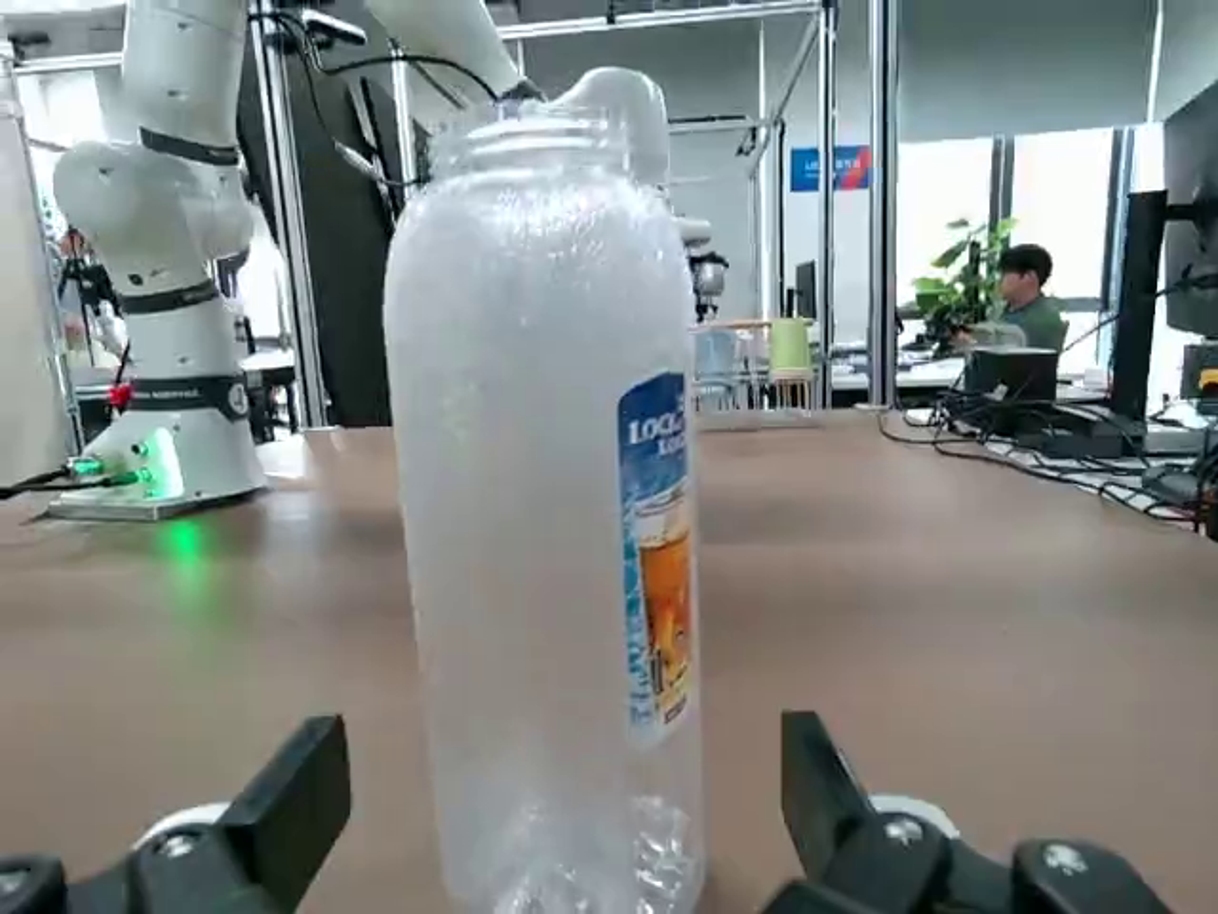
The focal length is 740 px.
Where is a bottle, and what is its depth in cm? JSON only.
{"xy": [539, 294], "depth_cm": 18.0}
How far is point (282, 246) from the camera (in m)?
1.504
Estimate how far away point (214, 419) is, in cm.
83.3
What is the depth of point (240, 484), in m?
0.864
